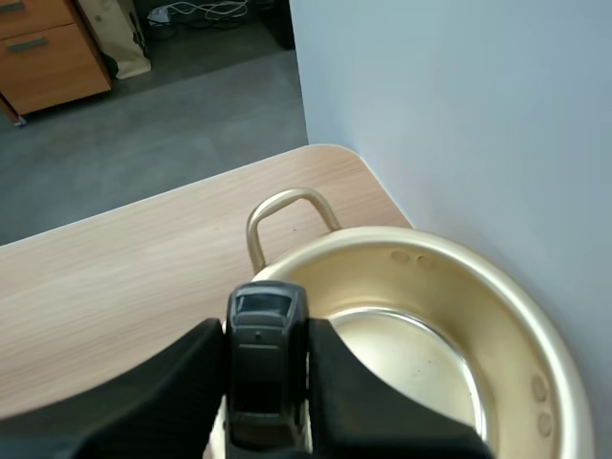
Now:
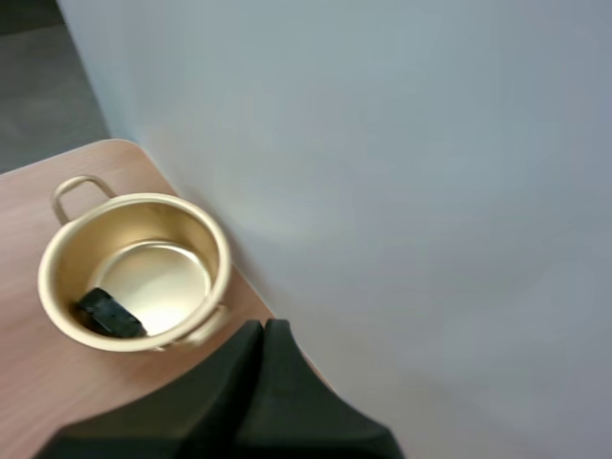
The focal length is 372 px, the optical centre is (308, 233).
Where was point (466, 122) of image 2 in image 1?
out of view
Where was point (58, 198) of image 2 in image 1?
[256, 224]
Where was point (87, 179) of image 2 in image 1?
[302, 195]
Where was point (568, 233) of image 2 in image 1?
out of view
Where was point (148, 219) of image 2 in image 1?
[388, 270]
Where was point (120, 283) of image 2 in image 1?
hidden
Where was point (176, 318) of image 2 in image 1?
out of view
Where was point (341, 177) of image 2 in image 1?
out of view
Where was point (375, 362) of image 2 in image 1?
out of view
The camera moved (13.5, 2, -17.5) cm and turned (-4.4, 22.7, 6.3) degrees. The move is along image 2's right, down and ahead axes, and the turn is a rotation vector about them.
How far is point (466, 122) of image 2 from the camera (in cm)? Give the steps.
In image 1: out of view, so can't triangulate
Depth by eye: about 13.1 cm
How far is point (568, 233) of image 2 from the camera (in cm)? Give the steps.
In image 1: out of view, so can't triangulate
Depth by eye: about 12.1 cm
